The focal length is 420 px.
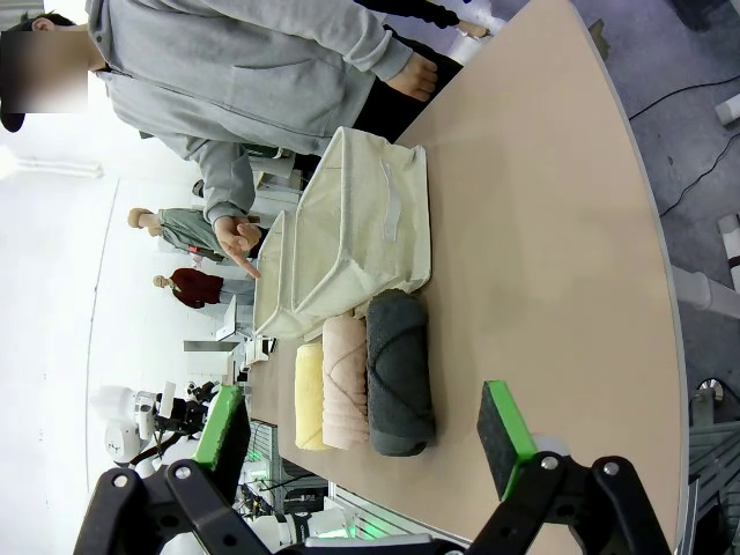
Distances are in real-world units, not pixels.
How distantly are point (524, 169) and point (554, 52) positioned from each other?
0.452ft

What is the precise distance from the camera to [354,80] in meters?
0.72

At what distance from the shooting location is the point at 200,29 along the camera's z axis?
0.55m

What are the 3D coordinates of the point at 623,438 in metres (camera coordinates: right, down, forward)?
(0.196, 0.118, 0.269)

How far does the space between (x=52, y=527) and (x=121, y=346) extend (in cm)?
246.5

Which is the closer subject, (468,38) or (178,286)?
(468,38)

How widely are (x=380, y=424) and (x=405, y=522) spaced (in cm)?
44.3

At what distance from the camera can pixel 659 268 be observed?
261 mm

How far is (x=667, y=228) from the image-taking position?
996 mm

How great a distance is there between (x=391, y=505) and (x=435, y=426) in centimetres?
17.4

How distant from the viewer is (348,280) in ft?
1.82

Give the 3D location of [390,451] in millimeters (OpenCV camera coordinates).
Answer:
(23, 199, 478)

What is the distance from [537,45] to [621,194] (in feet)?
0.73

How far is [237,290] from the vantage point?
16.419 feet

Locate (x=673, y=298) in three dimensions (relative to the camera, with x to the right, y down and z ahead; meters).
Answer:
(0.221, 0.009, 0.252)

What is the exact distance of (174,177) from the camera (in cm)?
511.3

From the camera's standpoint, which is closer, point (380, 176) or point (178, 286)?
point (380, 176)

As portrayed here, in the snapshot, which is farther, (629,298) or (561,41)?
(561,41)

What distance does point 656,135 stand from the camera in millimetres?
1035

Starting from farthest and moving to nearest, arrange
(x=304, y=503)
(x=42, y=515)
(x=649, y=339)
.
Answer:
(x=42, y=515), (x=304, y=503), (x=649, y=339)

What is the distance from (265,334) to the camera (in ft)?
3.18

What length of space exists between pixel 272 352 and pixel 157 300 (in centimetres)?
316.7

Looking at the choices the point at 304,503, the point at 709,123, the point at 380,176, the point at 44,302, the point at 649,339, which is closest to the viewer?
the point at 649,339
